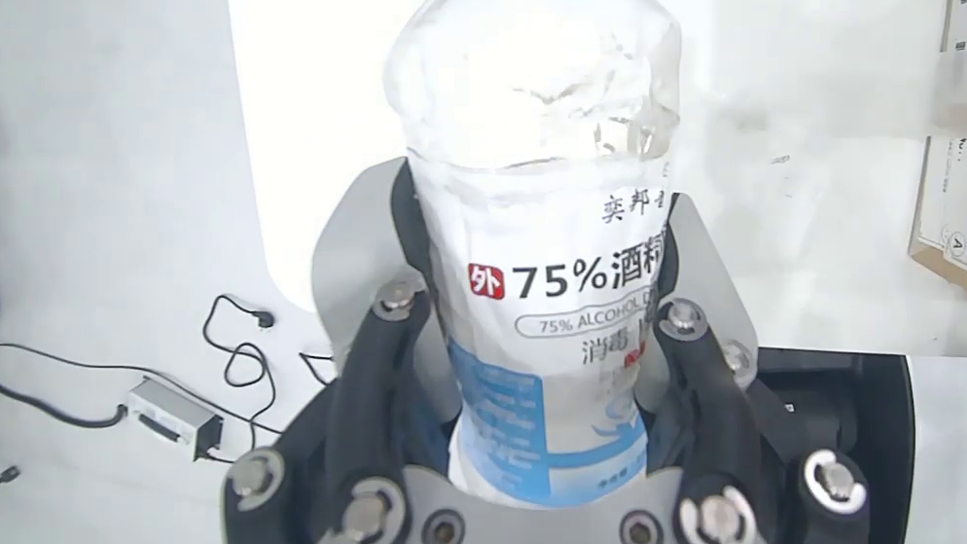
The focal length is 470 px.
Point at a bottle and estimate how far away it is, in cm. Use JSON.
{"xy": [535, 81], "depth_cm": 7.9}
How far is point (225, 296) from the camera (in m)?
1.137
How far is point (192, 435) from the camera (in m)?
1.218
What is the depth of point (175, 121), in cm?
105.5
